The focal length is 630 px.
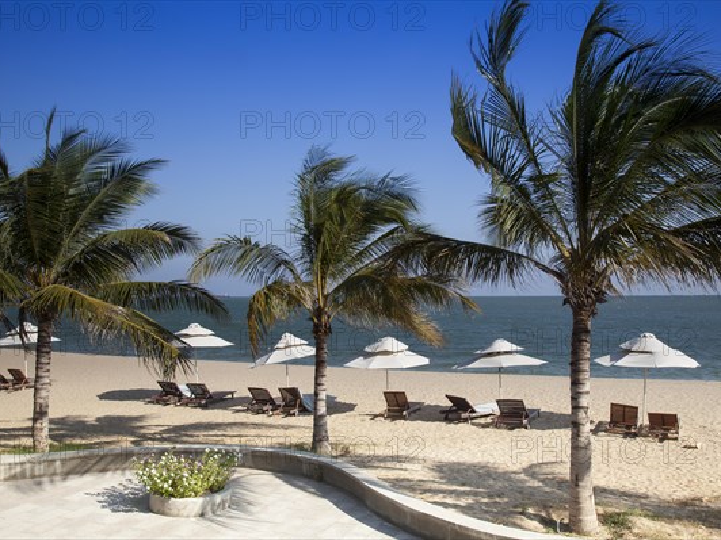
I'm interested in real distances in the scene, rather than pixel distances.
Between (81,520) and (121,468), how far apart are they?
2.14m

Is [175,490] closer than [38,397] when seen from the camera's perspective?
Yes

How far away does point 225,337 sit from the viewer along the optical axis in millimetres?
75955

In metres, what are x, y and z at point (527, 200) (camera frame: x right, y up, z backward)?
(1.89, 0.78, -7.08)

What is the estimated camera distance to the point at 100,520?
6.59 meters

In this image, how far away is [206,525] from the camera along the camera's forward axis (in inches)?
254

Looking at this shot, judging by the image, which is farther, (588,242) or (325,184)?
(325,184)

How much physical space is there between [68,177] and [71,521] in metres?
5.63

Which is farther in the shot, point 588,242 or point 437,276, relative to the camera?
point 437,276

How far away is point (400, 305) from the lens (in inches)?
418

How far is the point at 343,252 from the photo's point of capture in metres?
11.0

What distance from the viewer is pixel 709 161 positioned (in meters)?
6.13

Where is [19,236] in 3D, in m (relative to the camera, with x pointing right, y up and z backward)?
(-5.23, 0.52, -9.78)

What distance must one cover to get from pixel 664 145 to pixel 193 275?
7615 millimetres

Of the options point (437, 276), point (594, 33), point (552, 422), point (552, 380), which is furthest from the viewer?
point (552, 380)

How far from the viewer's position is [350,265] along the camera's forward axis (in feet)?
36.7

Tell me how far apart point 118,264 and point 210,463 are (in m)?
4.82

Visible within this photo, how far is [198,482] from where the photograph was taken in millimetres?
6797

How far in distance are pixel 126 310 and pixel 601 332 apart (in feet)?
224

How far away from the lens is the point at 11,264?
10.1 metres

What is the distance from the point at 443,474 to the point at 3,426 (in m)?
11.0

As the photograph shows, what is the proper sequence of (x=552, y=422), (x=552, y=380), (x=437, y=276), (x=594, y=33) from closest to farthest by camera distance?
(x=594, y=33), (x=437, y=276), (x=552, y=422), (x=552, y=380)

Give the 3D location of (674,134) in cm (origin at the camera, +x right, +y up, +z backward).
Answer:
(293, 127, -583)
